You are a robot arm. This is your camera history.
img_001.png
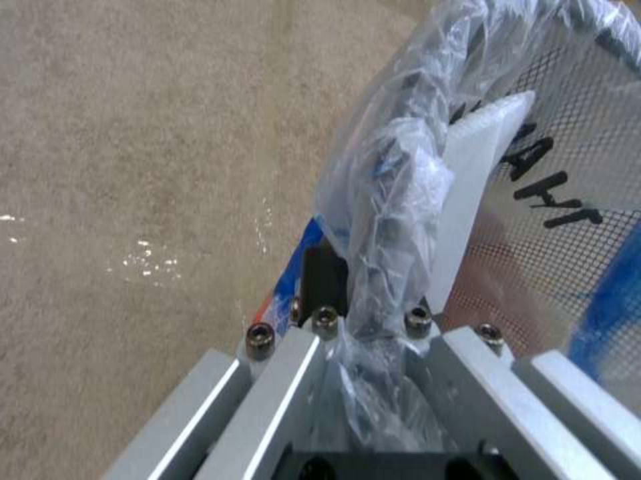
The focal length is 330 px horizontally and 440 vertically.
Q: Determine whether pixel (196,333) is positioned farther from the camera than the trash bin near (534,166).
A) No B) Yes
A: B
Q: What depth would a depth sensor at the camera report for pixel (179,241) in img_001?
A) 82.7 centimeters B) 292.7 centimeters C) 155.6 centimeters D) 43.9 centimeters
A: D
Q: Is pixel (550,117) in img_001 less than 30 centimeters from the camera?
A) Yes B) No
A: A
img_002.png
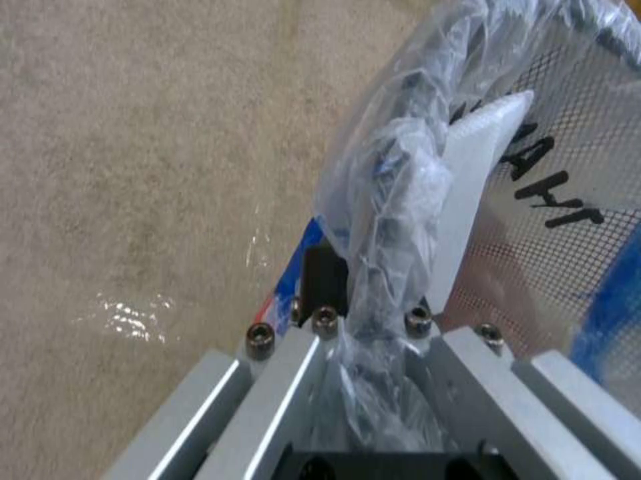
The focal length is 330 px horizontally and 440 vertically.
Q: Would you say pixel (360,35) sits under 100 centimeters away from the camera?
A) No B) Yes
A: B
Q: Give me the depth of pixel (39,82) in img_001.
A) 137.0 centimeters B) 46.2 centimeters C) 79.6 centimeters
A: B
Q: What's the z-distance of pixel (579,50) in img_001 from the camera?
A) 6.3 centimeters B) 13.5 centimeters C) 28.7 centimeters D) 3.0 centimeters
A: B
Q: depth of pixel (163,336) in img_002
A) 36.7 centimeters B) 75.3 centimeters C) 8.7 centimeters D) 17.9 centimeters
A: A
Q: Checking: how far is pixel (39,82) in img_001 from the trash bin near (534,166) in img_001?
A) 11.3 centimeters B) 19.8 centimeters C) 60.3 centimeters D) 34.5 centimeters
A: C
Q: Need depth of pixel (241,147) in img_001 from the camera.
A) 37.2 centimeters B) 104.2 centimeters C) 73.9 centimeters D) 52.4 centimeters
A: D
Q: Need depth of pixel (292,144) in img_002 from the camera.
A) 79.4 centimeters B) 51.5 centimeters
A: B
